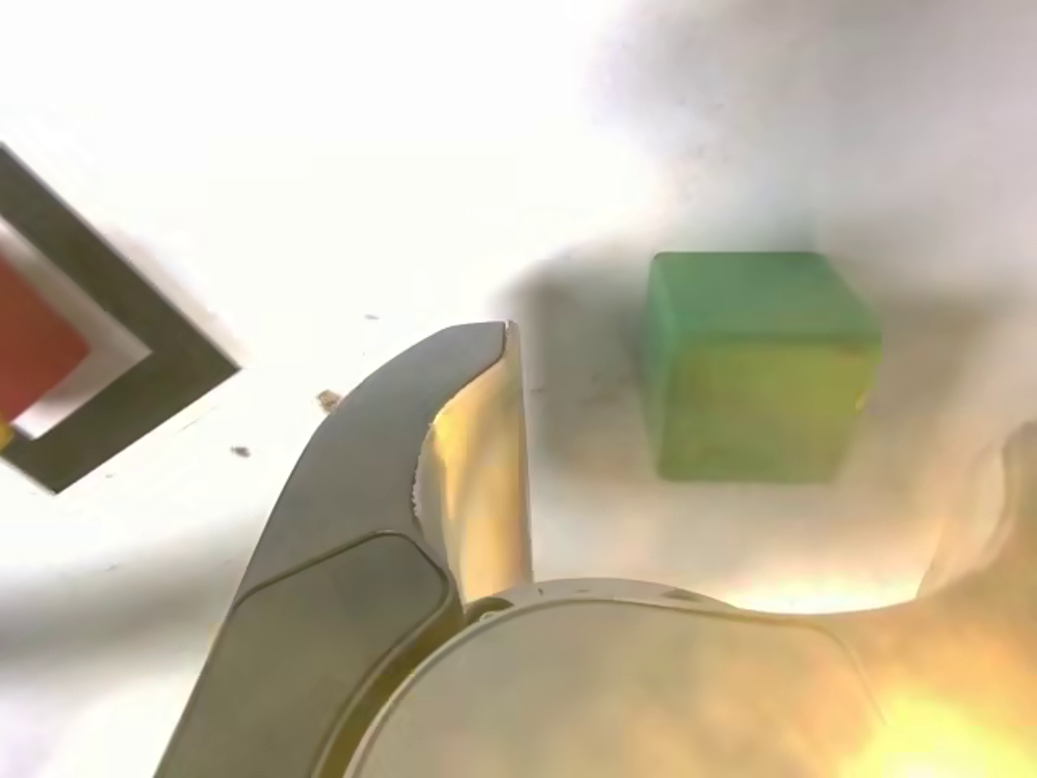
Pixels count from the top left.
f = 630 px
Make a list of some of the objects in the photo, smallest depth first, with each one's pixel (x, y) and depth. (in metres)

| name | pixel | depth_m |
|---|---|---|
| green cube | [757, 367] | 0.117 |
| black square frame | [182, 365] | 0.179 |

